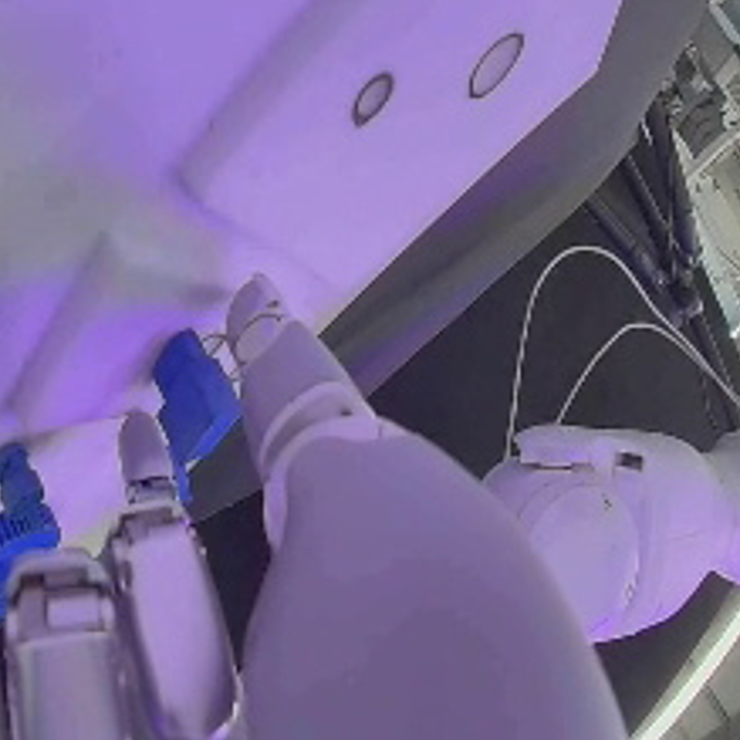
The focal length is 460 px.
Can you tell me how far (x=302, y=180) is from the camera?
117 mm

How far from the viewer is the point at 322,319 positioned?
234 millimetres

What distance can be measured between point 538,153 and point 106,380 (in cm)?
25.8

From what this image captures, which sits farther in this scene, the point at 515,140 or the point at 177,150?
the point at 515,140

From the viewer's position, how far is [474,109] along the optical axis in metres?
0.156

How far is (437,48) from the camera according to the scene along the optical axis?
0.366 feet

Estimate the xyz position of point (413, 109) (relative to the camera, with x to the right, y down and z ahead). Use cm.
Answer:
(1.4, -6.0, 12.8)

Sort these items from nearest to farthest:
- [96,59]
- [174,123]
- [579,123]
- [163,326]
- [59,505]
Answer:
1. [96,59]
2. [174,123]
3. [163,326]
4. [59,505]
5. [579,123]

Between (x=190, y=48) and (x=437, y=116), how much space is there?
89 millimetres

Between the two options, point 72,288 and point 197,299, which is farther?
point 197,299

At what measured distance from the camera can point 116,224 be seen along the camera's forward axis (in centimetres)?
8.7

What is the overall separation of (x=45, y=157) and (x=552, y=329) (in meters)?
0.816

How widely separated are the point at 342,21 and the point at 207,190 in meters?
0.040

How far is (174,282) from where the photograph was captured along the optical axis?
0.112m

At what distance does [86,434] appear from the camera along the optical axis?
0.141 meters

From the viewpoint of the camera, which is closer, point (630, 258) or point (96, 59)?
point (96, 59)

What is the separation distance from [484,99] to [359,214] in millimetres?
55

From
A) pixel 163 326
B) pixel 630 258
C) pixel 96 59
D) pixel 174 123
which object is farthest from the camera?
pixel 630 258

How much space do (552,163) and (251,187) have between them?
0.901 ft

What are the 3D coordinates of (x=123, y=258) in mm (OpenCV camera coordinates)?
(-53, -22, 91)

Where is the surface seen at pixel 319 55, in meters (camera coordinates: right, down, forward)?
(-0.008, -0.052, 0.087)

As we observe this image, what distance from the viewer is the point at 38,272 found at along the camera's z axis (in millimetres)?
77

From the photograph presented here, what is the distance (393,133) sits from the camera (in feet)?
0.431
